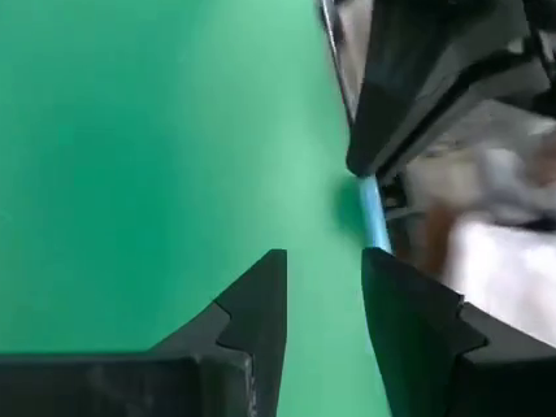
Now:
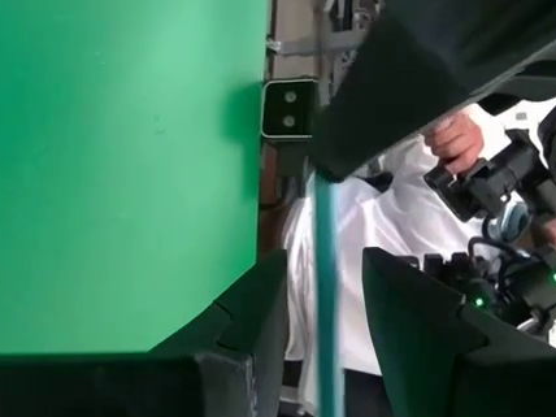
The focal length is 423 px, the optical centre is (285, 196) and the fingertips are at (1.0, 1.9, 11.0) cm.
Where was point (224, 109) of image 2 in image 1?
[330, 203]
